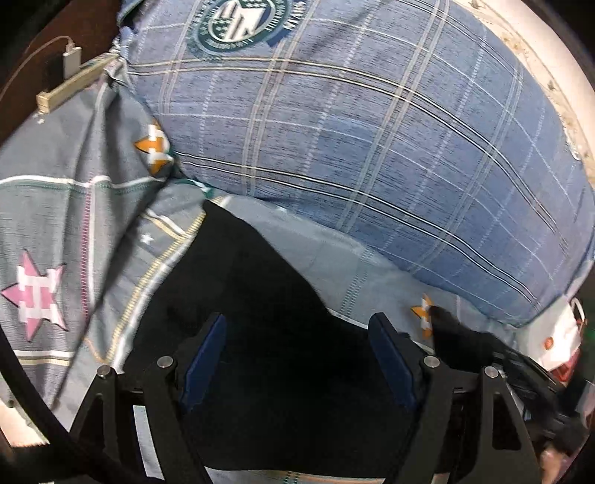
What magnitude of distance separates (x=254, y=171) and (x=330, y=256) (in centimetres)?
17.9

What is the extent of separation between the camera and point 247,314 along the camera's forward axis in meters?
0.27

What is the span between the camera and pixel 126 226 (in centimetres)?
24.2

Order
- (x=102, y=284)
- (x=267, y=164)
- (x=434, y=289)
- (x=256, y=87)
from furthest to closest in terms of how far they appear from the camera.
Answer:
(x=434, y=289) → (x=267, y=164) → (x=256, y=87) → (x=102, y=284)

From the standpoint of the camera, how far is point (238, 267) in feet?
0.99

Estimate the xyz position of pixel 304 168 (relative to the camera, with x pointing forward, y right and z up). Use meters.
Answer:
(0.322, 0.012, 0.128)

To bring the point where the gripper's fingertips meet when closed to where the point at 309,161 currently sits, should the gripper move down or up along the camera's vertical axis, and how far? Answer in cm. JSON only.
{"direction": "up", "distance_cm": 17.2}

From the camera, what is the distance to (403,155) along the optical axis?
28.3 centimetres

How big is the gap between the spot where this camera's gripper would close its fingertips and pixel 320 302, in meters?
0.18

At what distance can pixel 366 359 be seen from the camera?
0.903 ft

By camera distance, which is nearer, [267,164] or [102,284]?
[102,284]

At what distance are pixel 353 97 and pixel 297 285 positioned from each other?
0.27 metres

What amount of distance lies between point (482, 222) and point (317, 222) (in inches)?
12.27

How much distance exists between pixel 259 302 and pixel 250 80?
30.7 centimetres

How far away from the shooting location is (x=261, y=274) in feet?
1.00

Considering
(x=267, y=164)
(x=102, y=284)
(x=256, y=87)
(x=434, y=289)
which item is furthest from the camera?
(x=434, y=289)

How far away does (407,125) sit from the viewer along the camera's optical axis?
25.7 cm

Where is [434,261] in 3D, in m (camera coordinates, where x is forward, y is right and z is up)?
(0.388, 0.270, -0.012)

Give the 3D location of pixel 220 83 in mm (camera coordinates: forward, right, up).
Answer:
(251, -110, 250)

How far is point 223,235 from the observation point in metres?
0.32

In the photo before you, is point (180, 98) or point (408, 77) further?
point (180, 98)

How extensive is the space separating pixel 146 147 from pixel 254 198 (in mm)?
203

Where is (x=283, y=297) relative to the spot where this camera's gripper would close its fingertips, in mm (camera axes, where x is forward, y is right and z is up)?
(167, -17, -21)

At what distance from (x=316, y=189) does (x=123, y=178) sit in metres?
0.29

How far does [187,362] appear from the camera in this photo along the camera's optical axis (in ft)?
0.24

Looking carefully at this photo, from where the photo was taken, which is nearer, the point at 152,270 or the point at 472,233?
the point at 152,270

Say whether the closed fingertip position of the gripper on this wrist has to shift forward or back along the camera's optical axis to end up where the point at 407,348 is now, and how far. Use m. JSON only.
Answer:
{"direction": "back", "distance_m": 0.049}
